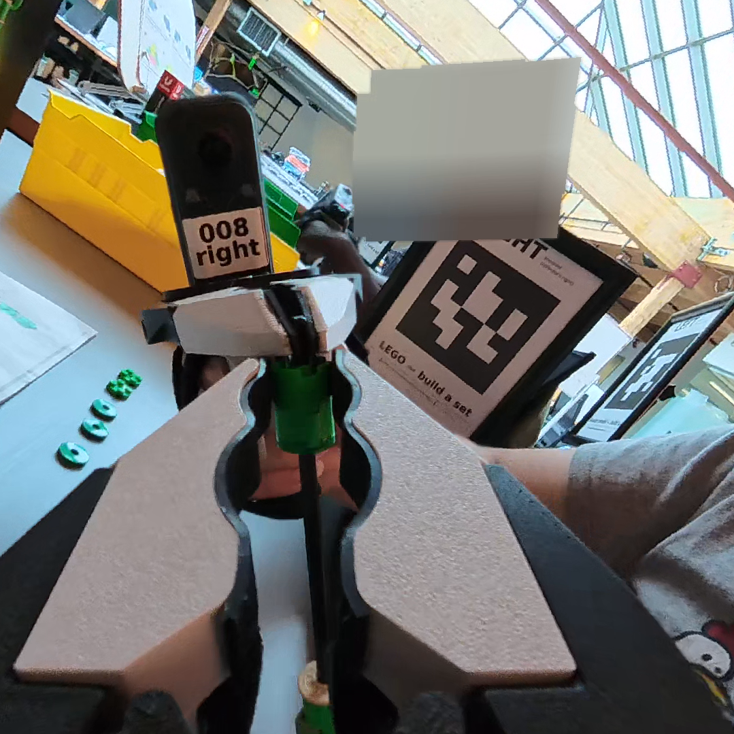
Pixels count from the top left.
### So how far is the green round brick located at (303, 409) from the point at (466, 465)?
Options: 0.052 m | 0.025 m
0.052 m

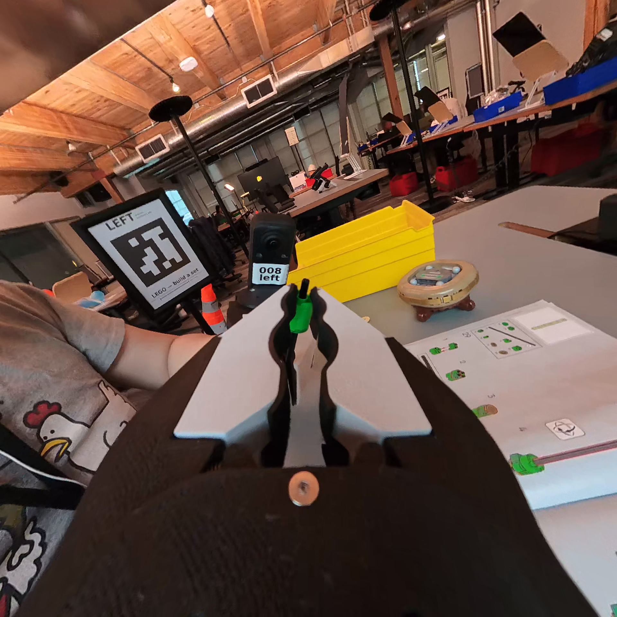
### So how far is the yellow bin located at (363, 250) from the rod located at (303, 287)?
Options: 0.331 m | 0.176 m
0.331 m

